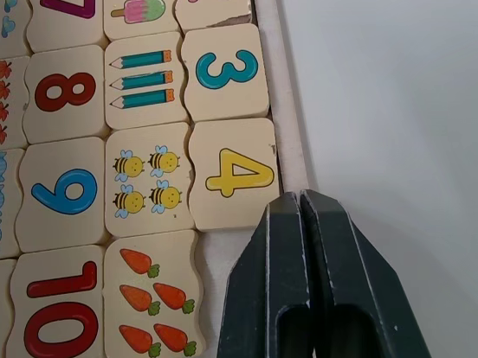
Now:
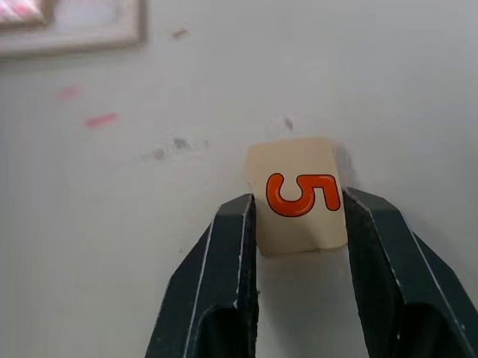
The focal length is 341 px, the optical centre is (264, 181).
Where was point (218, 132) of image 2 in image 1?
out of view
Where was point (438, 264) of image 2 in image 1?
on the gripper
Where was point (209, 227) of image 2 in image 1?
on the gripper
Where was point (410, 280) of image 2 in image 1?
on the gripper
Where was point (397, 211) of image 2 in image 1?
on the gripper
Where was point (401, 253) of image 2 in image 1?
on the gripper
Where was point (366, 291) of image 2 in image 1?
on the gripper
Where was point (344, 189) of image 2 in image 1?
on the gripper
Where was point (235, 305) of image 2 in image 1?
on the gripper
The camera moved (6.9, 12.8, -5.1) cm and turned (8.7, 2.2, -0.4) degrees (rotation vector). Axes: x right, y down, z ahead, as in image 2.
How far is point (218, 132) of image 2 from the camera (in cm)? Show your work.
In image 1: out of view, so can't triangulate
Estimated depth ≈ 12.4 cm
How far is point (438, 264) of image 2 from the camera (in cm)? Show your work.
In image 1: it moves with the camera, so can't triangulate
Estimated depth ≈ 6.5 cm
